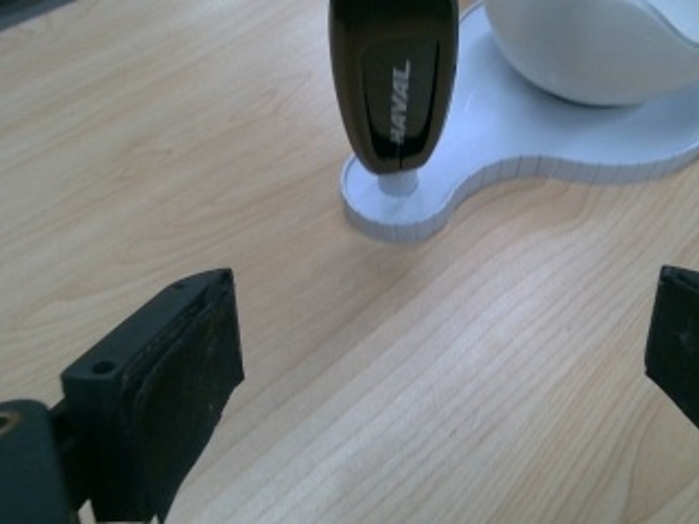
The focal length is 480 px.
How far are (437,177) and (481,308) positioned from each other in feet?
0.230

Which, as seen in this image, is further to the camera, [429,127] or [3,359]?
[3,359]

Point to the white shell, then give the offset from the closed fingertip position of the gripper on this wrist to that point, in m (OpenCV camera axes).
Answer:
[617, 51], offset (0.095, -0.098, 0.081)

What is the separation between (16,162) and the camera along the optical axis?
289mm

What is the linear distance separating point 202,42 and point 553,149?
246 mm

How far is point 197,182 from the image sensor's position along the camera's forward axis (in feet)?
0.879

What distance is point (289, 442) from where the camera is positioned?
7.55 inches

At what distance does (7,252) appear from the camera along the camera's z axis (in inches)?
10.08

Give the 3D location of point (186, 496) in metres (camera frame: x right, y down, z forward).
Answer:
(-0.061, 0.089, 0.185)

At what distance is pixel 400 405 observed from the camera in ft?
0.637

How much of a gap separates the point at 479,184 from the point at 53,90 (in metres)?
0.278

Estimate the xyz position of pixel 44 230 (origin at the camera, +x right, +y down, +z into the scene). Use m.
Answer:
(-0.158, -0.017, 0.261)

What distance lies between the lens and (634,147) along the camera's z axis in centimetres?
23.5

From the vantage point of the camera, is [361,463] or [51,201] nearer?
[361,463]

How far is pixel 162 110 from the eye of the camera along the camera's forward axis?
0.990 ft

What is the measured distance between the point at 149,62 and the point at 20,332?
0.193 m

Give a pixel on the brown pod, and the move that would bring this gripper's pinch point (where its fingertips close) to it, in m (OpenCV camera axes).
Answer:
[394, 84], offset (-0.004, -0.070, 0.052)

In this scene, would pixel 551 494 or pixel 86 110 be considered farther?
pixel 86 110

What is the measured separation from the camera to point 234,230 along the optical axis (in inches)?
9.79
